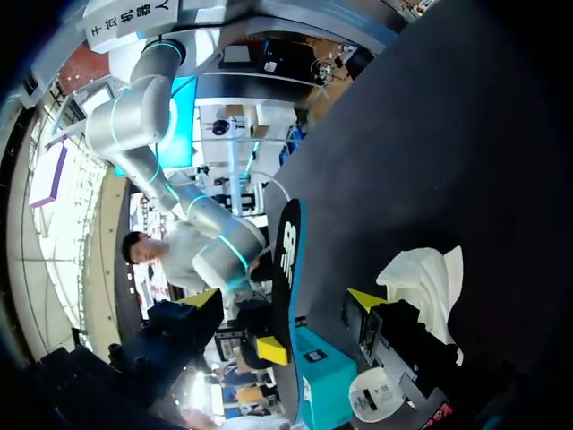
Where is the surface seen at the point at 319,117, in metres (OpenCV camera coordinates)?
(0.353, -1.042, 1.723)

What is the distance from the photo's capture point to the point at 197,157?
3.909 metres

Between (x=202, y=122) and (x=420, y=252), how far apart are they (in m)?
3.693

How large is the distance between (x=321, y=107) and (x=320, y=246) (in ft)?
5.495

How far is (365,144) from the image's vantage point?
31.9cm

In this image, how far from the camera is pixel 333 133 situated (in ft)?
1.336

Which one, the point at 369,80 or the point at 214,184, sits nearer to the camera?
the point at 369,80

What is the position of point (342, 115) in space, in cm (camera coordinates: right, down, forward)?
(12.9, -23.3, 36.3)

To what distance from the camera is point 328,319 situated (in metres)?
0.499

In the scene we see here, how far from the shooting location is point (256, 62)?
1.361 metres

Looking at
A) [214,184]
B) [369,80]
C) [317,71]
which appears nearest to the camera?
[369,80]

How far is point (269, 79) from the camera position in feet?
4.977

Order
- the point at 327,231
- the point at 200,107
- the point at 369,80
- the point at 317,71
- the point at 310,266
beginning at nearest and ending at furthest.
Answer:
1. the point at 369,80
2. the point at 327,231
3. the point at 310,266
4. the point at 317,71
5. the point at 200,107

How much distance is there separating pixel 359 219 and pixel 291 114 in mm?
1845

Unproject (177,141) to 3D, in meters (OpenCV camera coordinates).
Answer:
(-0.767, -0.563, 1.120)

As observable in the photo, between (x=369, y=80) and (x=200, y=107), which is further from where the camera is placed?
(x=200, y=107)

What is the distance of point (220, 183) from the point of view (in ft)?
14.552

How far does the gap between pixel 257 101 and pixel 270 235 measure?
4.764ft

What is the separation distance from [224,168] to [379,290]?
473.4 centimetres

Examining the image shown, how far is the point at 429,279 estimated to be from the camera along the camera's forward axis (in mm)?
147

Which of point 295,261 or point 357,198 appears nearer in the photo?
point 295,261

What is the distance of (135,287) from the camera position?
15.052 feet

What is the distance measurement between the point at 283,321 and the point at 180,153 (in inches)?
53.55
